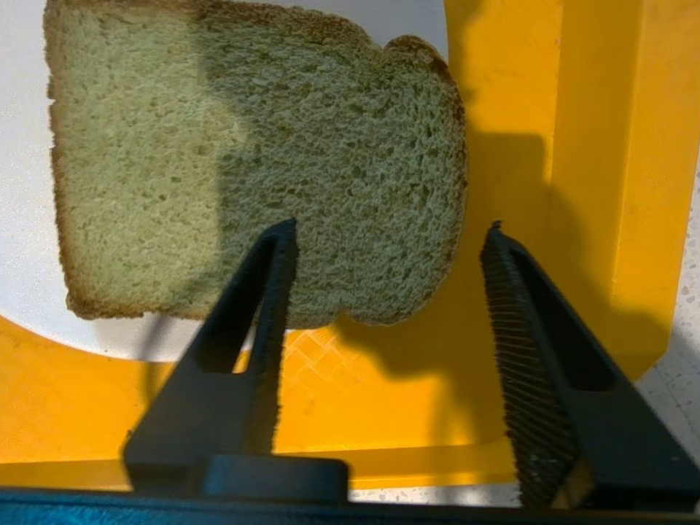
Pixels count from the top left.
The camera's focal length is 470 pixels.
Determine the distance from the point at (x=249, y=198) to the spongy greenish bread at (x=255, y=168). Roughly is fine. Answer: Straight line: 1 cm.
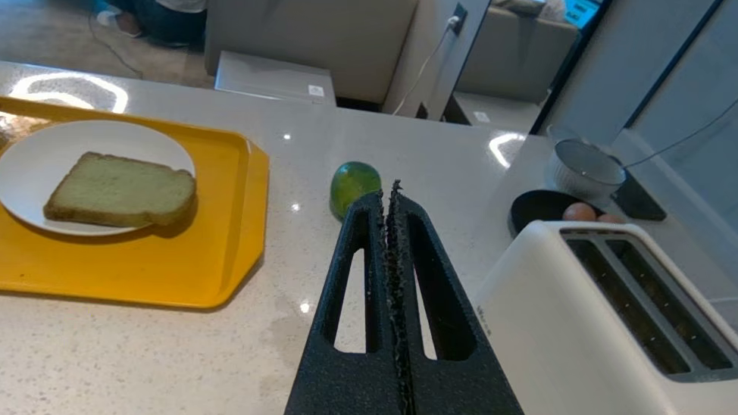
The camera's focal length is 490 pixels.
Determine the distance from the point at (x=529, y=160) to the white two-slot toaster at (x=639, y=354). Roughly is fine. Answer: Straight line: 56 cm.
